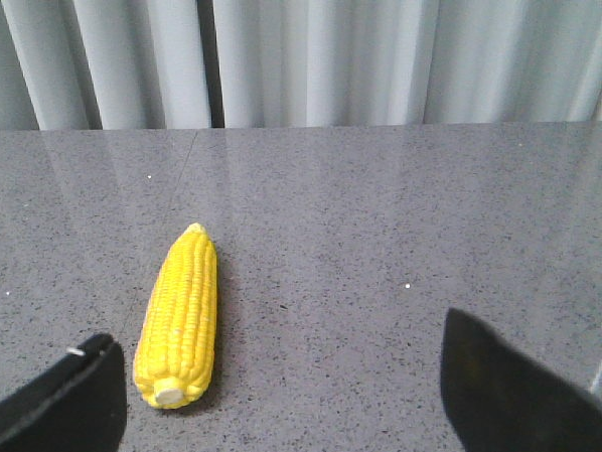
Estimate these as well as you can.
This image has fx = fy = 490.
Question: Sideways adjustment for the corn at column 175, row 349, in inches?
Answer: Left: 2.6 inches

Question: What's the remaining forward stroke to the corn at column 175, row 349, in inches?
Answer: Approximately 6.2 inches

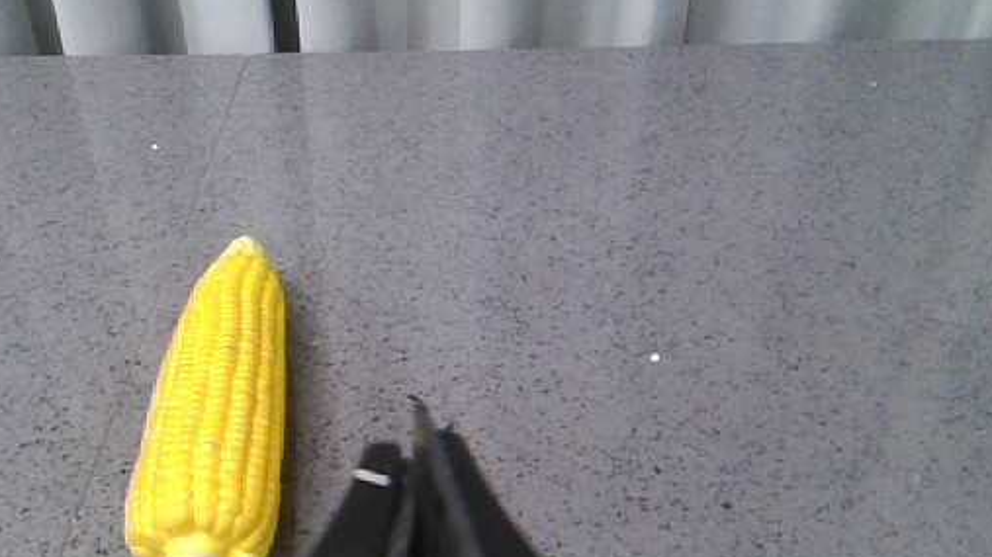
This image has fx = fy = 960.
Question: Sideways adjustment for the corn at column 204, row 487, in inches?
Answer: Left: 2.6 inches

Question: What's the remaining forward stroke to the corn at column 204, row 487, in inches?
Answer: Approximately 6.2 inches

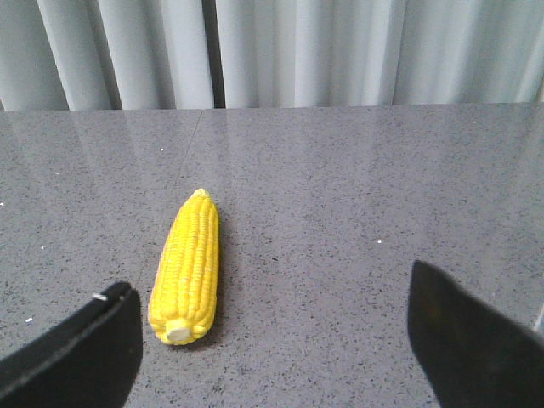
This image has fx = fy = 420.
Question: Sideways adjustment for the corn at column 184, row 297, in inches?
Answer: Left: 2.6 inches

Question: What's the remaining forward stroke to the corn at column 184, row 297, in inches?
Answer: Approximately 6.2 inches

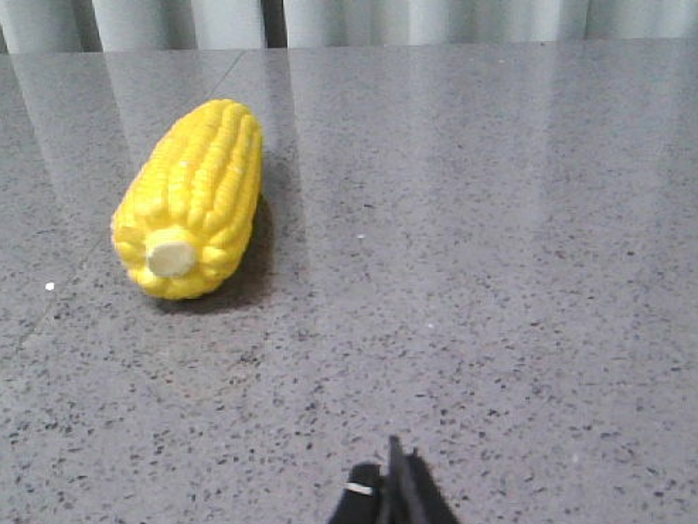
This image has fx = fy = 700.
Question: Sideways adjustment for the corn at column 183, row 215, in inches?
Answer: Left: 2.9 inches

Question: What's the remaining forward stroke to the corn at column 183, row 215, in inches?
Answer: Approximately 5.7 inches

